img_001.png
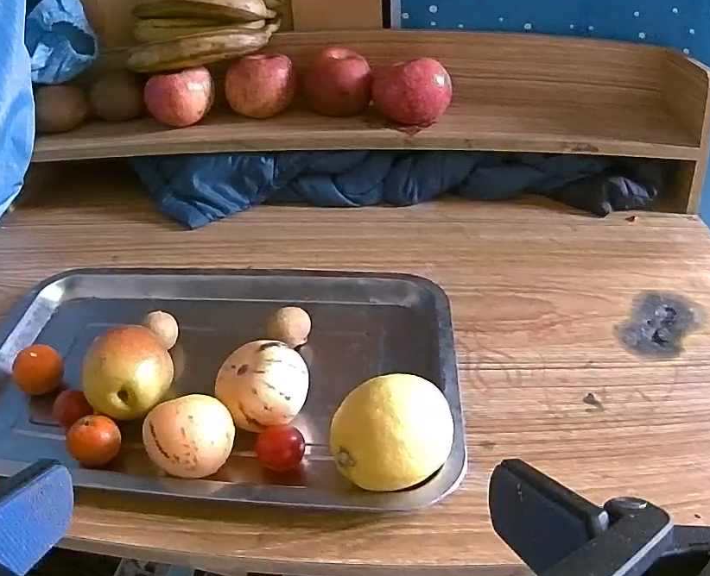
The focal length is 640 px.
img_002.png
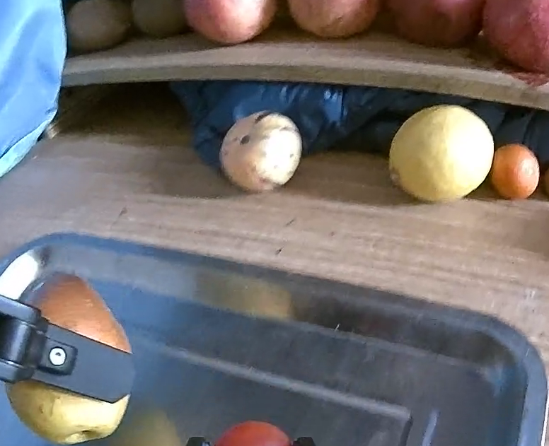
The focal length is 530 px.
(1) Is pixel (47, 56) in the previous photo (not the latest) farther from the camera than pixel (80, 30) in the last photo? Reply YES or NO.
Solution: YES
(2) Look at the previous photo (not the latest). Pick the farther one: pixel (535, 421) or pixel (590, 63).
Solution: pixel (590, 63)
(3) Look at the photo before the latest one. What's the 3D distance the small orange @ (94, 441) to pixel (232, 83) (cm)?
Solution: 36.9
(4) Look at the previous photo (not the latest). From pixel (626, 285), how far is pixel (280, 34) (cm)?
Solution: 39.3
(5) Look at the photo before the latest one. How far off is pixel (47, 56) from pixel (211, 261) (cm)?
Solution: 28.8
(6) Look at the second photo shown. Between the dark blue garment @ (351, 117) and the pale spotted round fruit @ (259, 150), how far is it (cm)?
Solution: 7.2
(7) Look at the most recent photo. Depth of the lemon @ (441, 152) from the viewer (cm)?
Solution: 27.8
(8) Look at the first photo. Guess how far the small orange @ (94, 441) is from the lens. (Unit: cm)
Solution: 31.5
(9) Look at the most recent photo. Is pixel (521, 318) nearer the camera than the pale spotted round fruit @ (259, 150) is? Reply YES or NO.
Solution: YES
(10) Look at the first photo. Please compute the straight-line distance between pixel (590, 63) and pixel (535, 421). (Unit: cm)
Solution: 41.1
